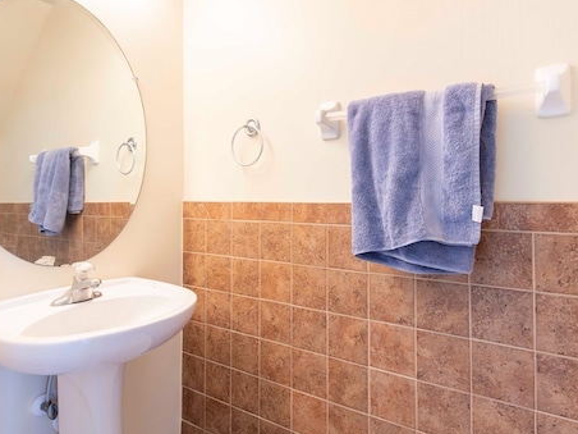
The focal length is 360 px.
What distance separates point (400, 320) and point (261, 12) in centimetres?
120

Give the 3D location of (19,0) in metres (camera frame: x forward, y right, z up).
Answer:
(1.12, -0.84, 0.68)

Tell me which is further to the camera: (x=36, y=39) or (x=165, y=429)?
(x=165, y=429)

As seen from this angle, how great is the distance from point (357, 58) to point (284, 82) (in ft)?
0.92

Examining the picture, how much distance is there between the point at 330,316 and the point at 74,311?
80 cm

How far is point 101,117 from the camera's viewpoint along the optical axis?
133cm

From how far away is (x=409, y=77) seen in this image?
3.37 feet

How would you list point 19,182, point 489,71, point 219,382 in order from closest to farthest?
point 489,71 → point 19,182 → point 219,382

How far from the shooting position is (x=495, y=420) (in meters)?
0.92

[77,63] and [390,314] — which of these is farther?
[77,63]

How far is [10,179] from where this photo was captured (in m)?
1.12

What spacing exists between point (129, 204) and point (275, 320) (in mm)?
719

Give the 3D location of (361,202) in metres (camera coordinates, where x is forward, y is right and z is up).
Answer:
(0.98, 0.20, 0.04)

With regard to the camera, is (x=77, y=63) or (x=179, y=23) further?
(x=179, y=23)

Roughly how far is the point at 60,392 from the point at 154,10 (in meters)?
1.44

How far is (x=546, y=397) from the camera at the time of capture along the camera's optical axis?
85 centimetres

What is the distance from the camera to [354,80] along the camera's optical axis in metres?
1.12

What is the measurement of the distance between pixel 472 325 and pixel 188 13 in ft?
5.37

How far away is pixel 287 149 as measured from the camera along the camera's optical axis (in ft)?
4.14

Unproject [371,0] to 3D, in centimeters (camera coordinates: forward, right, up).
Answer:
(109, 26, 67)

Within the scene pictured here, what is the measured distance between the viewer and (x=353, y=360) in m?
1.14

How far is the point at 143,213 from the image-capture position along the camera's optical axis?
146 cm

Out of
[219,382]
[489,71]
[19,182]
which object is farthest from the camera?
[219,382]
